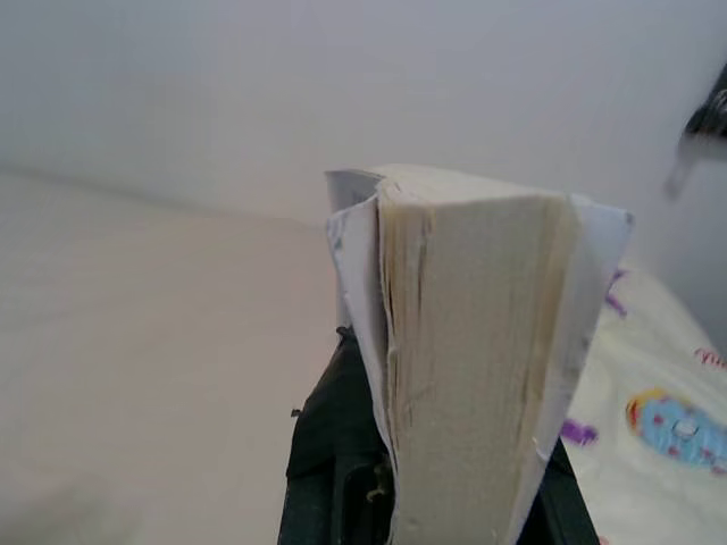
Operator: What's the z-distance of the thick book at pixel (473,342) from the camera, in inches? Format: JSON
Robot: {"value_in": 2.4}
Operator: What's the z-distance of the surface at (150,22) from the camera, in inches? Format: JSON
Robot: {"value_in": 31.9}
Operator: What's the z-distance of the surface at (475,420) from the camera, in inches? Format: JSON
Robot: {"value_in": 2.5}
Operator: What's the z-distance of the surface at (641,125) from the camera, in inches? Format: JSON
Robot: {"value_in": 33.1}
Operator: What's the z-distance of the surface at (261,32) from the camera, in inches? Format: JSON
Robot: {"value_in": 32.1}
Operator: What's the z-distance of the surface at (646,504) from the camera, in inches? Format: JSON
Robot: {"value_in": 15.7}
